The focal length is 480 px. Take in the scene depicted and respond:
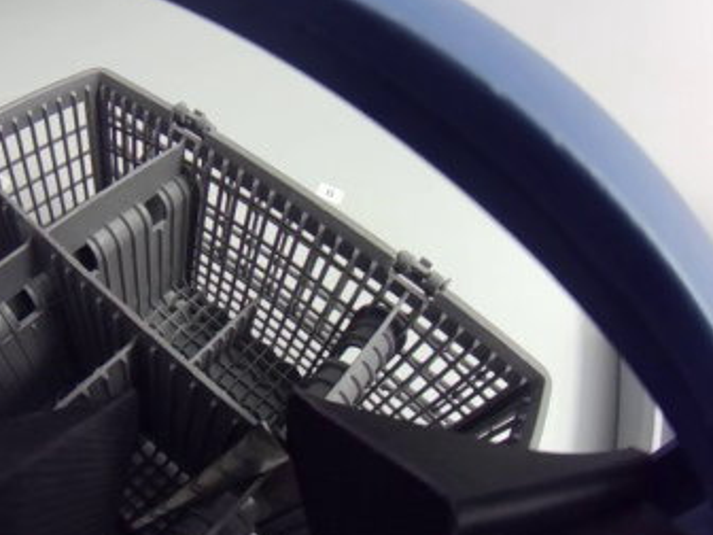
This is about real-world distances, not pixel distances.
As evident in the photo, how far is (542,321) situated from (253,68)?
330 millimetres

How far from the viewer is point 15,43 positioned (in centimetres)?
35.5

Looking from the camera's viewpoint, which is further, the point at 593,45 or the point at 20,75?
the point at 593,45

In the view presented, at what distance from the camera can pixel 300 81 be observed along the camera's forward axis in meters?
0.425

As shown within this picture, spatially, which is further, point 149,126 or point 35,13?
point 35,13

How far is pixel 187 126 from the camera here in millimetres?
171

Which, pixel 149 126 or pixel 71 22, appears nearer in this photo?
pixel 149 126

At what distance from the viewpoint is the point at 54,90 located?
157mm

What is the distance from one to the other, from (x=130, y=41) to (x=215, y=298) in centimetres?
33.3

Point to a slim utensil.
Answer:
[225, 472]

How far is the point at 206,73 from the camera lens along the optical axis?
15.50 inches

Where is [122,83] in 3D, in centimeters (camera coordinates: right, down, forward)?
(-9.3, -7.8, 17.3)

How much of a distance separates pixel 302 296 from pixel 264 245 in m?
0.025

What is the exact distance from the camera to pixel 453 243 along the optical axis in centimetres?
35.5

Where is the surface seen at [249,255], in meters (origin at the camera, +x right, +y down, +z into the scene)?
(-0.043, -0.005, 0.193)

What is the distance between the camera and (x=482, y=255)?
0.358 m

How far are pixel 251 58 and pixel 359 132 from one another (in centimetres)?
13.6

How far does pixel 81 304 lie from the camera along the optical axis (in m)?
0.134
